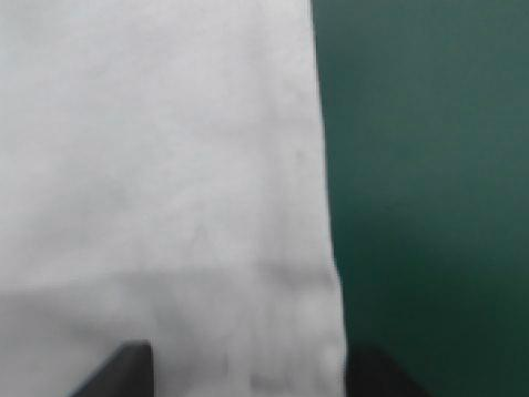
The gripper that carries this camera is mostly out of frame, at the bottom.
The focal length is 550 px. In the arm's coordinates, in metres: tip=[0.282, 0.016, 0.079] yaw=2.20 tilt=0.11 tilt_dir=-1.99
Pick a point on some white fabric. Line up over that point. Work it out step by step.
White fabric: at (108, 163)
Going straight down, the gripper lands at: (252, 384)
Gap right in the image ≈ -0.030 m
Gap up in the image ≈ 0.048 m
Image right, in the arm's axes = (cos(yaw), sin(yaw)) = (cos(2.20), sin(2.20)) = (-0.589, 0.808)
Image up, in the arm's axes = (-sin(yaw), cos(yaw)) = (-0.808, -0.589)
Move = gap right × image right + gap up × image up = -0.030 × (-0.589, 0.808) + 0.048 × (-0.808, -0.589) = (-0.021, -0.053) m
New position = tip + move = (0.282, 0.016) + (-0.021, -0.053) = (0.261, -0.037) m
Length of the move = √((-0.021)² + (-0.053)²) = 0.057 m
Already lined up (within 0.02 m)? 0.057 ≥ 0.02, so no
